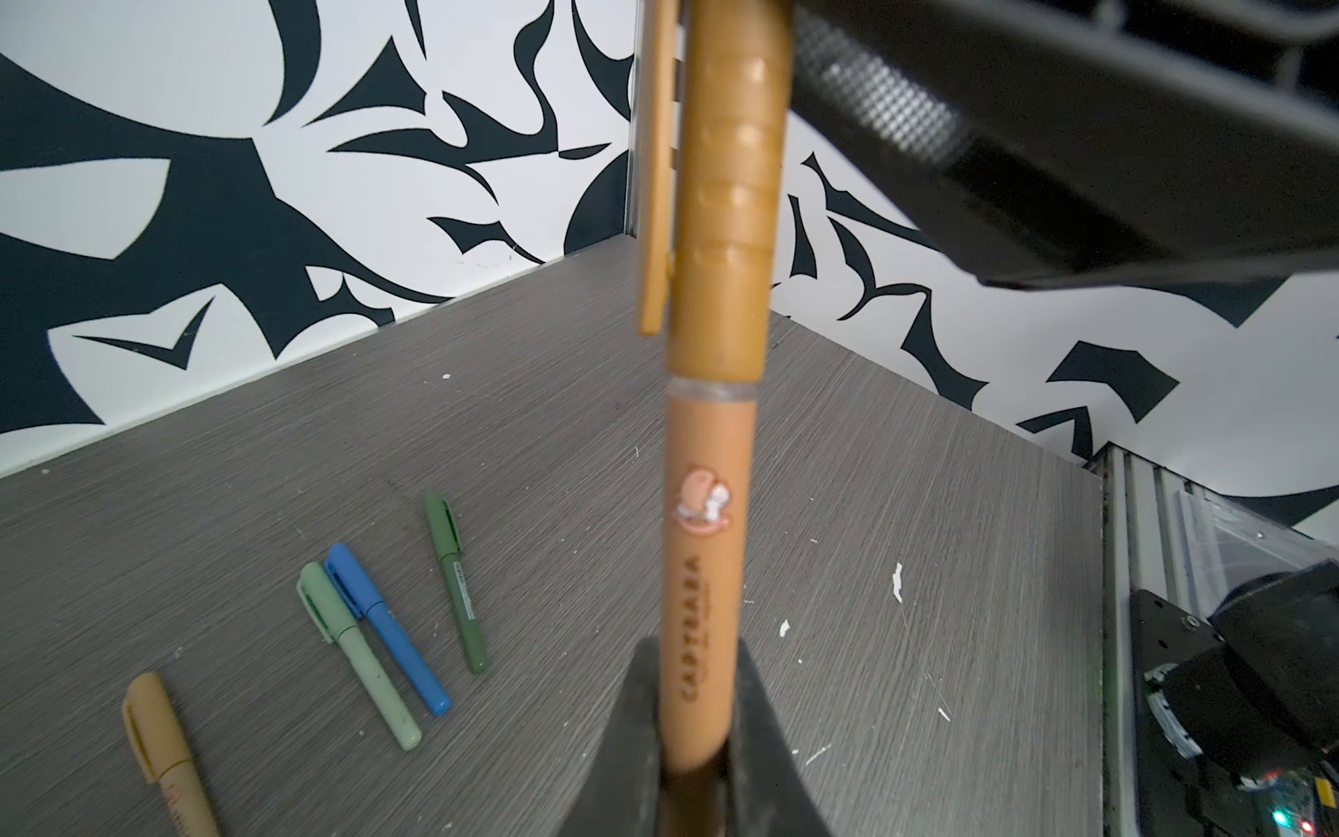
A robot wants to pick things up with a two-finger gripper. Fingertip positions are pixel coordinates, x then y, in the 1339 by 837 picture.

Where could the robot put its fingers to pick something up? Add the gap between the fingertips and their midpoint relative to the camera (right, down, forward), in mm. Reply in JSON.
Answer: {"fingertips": [[428, 587], [478, 564]], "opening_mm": 34, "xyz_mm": [-166, 117, 332]}

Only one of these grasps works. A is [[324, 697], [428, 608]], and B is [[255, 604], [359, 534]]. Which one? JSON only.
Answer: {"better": "A", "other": "slips"}

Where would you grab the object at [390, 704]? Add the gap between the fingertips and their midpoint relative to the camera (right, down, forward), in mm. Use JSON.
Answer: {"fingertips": [[327, 675], [414, 607]], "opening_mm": 53, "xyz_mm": [-199, 142, 295]}

